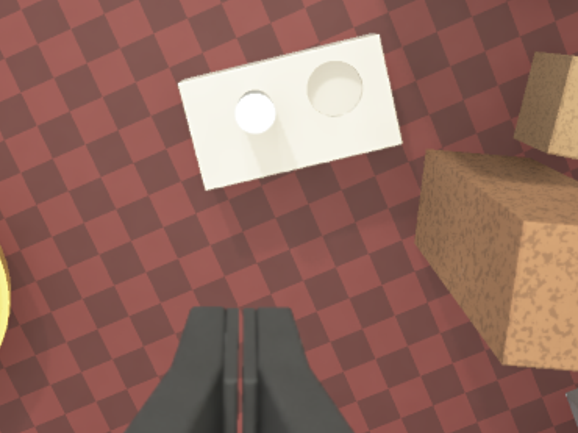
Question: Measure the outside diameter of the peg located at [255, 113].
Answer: 1.4 cm

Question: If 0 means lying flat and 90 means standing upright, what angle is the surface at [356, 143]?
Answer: 0 deg

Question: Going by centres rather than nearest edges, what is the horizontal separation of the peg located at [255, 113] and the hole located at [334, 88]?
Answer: 3.1 cm

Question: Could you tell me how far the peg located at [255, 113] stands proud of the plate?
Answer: 1.8 cm

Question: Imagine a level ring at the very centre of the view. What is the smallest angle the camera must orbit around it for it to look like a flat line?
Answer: 75 deg

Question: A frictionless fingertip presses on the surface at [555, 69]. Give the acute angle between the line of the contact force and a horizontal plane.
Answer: 0 deg

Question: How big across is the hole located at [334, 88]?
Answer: 2.2 cm

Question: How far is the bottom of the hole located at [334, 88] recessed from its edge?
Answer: 0.5 cm

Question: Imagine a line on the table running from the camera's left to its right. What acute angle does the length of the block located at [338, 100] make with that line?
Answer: 13 deg

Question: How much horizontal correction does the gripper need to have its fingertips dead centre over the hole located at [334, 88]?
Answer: 4.7 cm

